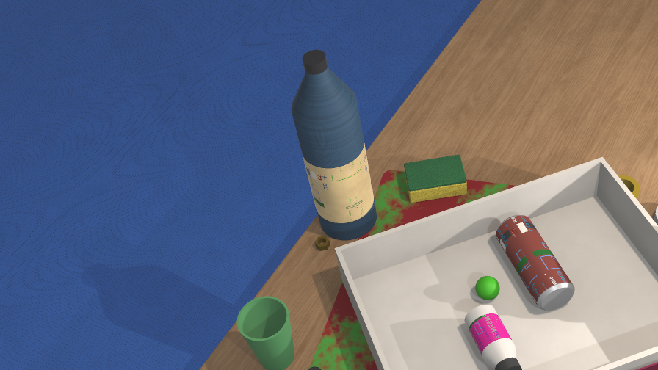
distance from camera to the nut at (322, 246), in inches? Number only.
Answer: 48.0
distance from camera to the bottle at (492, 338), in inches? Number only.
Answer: 40.5
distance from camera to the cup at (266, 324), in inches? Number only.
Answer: 43.3
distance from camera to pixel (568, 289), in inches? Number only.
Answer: 41.8
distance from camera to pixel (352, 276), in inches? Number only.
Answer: 46.1
